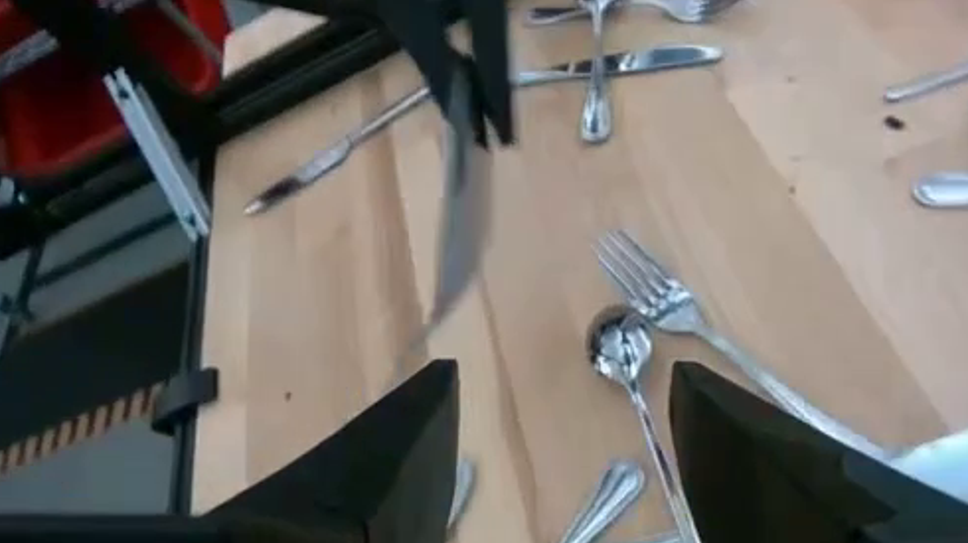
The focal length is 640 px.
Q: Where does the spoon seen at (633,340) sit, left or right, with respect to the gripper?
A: right
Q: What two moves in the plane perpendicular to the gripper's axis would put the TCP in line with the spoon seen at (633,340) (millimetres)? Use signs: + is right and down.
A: (58, 101)
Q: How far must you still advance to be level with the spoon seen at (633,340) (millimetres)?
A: 215
